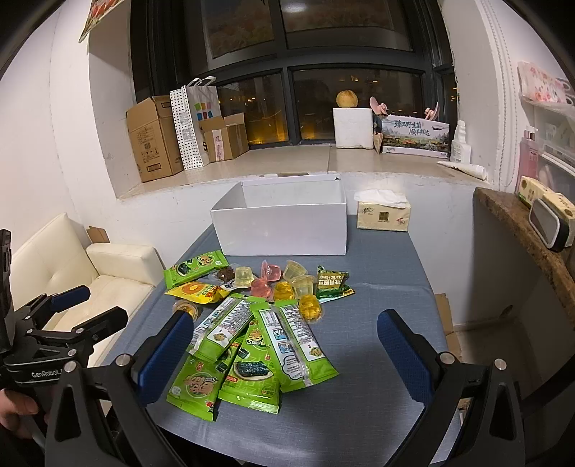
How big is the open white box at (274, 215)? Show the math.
Physical size ≈ 28.2 cm
Endpoints: (210, 217), (347, 213)
Size in pixels = √((347 − 210)² + (217 − 213)²) = 137 px
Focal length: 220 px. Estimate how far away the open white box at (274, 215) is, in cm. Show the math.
Distance from the camera = focal length × physical size ÷ size in pixels = 220 × 28.2 ÷ 137 = 45.3 cm
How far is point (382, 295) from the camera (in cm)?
35.4
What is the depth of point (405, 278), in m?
0.377
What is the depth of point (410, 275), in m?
0.381
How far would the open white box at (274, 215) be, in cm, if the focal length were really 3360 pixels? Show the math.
Distance from the camera = focal length × physical size ÷ size in pixels = 3360 × 28.2 ÷ 137 = 691.6 cm
